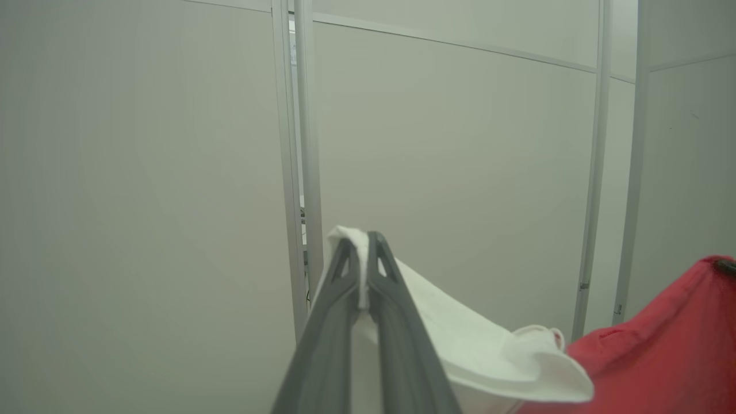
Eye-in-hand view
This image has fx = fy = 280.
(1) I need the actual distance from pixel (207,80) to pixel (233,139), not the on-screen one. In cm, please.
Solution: about 10.8 centimetres
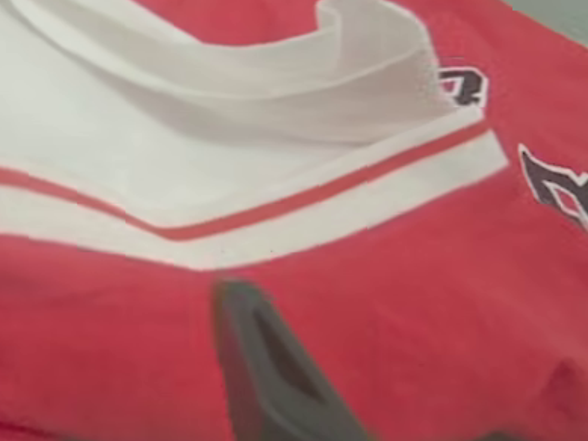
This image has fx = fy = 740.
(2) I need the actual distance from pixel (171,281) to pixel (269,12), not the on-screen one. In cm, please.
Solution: about 13.5 centimetres
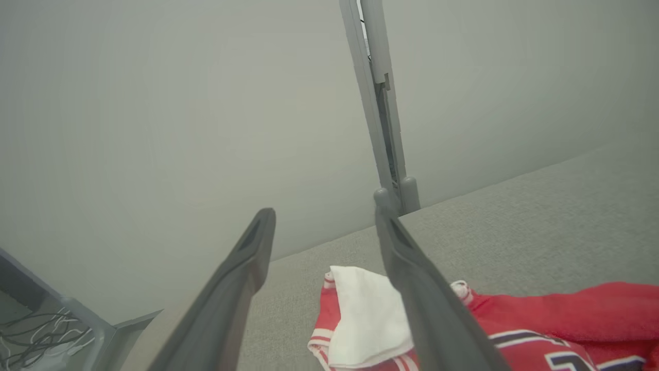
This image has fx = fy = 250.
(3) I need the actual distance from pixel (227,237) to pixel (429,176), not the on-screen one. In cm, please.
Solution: about 56.1 centimetres
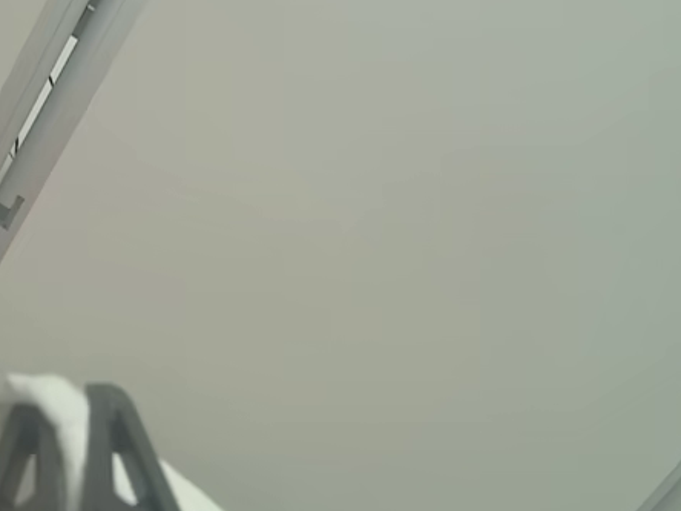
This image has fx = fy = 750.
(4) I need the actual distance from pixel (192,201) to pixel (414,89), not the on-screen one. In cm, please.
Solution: about 24.8 centimetres
